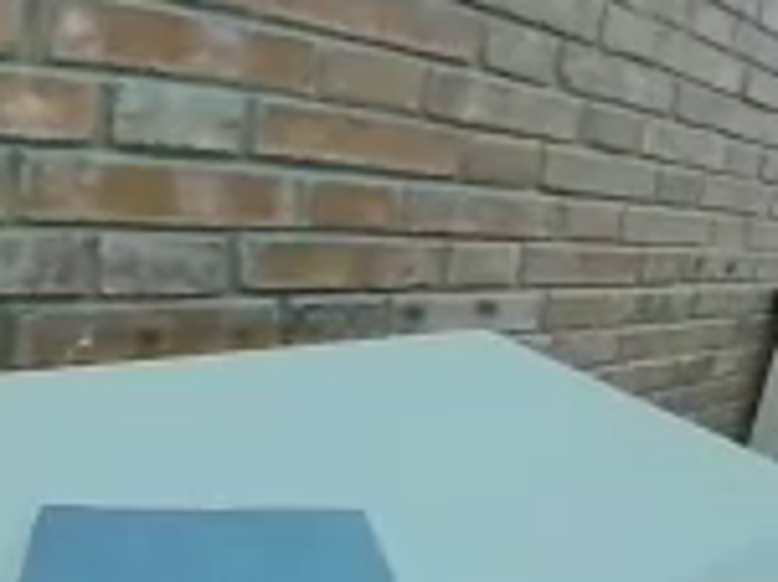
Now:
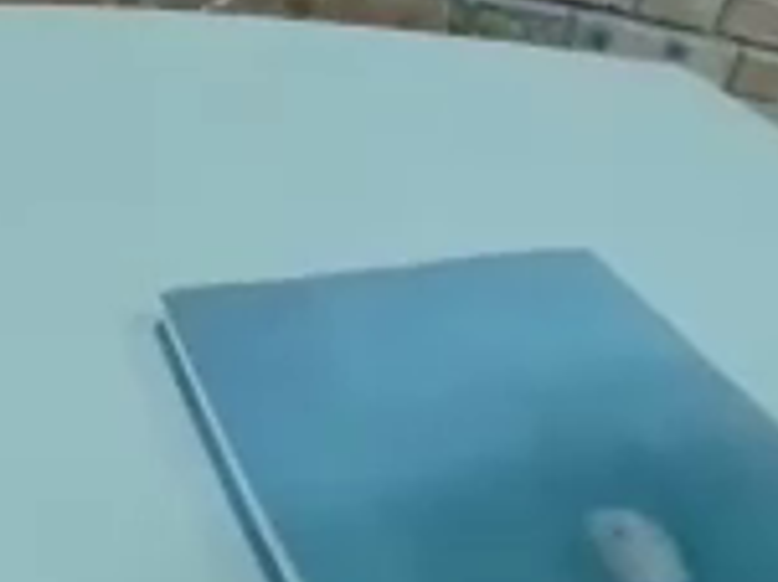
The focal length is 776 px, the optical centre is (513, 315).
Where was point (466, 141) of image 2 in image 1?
[285, 449]
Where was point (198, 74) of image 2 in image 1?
[71, 429]
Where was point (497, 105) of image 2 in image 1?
[312, 410]
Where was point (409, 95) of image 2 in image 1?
[239, 416]
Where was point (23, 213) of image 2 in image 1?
out of view
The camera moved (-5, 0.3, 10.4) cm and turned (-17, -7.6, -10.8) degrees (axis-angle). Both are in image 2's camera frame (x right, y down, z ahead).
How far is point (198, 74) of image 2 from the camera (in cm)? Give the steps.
Same point in image 1: (71, 429)
Lens distortion: too large to triangulate
Depth ≈ 31.3 cm
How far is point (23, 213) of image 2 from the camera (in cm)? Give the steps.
Same point in image 1: out of view, so can't triangulate
Depth ≈ 20.3 cm
